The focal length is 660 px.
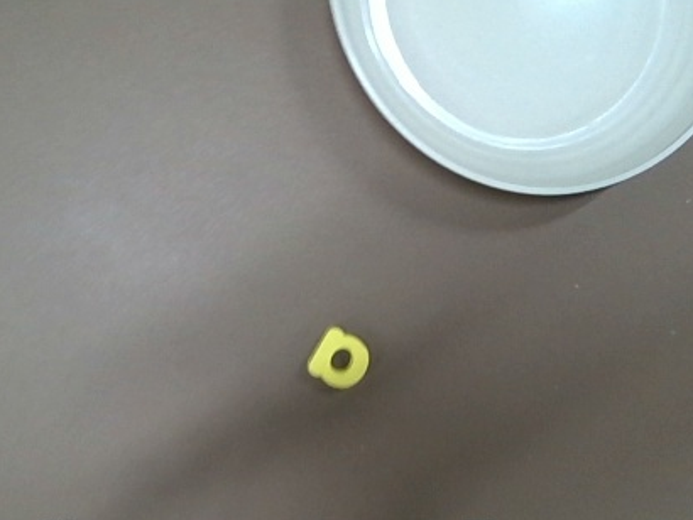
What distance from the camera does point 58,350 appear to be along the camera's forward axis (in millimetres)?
294

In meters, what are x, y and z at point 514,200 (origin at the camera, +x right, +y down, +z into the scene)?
(0.082, -0.029, 0.328)

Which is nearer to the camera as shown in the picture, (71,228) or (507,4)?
(71,228)

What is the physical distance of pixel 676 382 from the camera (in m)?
0.342

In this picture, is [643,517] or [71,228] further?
[643,517]

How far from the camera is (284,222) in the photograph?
0.310m

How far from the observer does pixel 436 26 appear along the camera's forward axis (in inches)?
12.47

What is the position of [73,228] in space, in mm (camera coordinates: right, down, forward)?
(-125, -14, 295)

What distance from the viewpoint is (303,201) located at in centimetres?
31.2

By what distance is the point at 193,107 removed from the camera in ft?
0.994

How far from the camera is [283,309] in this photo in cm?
31.0

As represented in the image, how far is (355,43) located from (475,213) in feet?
0.325

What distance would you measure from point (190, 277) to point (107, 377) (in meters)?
0.060

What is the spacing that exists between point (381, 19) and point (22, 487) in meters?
0.274

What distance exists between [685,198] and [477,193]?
0.110 metres

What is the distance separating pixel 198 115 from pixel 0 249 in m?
0.109

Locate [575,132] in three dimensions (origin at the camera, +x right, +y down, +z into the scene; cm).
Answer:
(11.2, -6.2, 33.0)

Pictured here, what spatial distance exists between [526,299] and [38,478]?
0.249m

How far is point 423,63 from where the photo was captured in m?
0.316

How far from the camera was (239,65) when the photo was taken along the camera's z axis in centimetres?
30.6

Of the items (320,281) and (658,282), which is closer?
(320,281)
